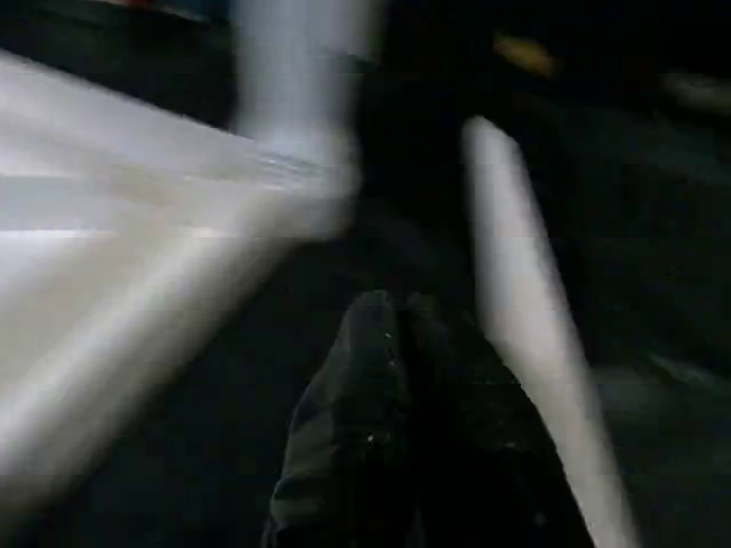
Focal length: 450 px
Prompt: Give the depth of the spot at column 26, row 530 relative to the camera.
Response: Approx. 5.7 in

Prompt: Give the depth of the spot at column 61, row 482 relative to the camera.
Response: Approx. 6.2 in

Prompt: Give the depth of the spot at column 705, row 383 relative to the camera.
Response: Approx. 8.5 in

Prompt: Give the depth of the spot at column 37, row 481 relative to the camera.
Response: Approx. 6.1 in

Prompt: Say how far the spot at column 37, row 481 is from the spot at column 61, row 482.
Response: Approx. 0.3 in

